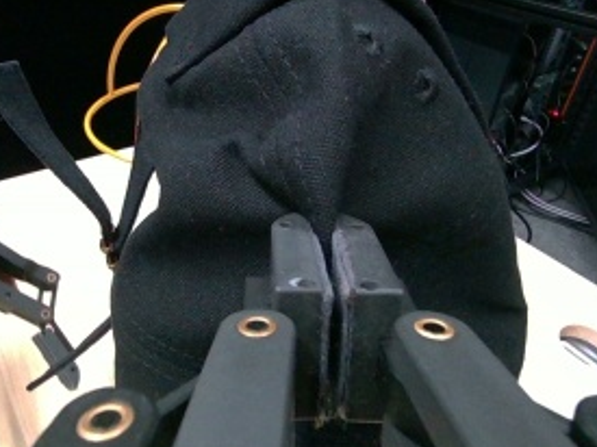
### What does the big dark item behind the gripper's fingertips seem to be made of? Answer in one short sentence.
It seems to be made of woven fabric.

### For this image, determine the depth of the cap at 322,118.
4.4 inches

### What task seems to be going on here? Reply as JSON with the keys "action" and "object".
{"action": "gripping or handling with a robot gripper", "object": "black fabric item"}

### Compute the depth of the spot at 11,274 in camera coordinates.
10.8 inches

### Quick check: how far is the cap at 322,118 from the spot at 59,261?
17.5 inches

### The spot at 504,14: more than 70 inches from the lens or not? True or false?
false

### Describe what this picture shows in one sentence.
A dark two-fingered gripper is at a black cloth item with stitched holes, which looks like a cap, on a light tabletop, with a yellow cable and other wires in the background.

